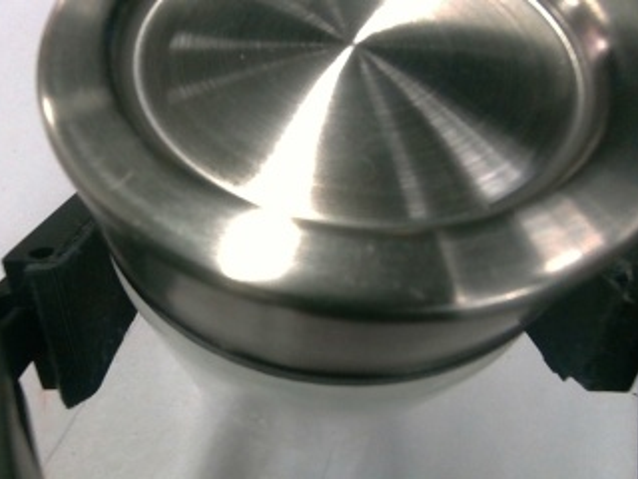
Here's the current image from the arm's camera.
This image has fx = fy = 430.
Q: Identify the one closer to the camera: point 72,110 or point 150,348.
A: point 72,110
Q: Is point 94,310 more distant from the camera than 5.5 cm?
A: yes
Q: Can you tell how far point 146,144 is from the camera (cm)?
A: 6.1 cm
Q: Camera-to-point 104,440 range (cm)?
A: 15.1 cm
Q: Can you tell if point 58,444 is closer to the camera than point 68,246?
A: no
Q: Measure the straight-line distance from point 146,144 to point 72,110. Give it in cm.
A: 1.3 cm
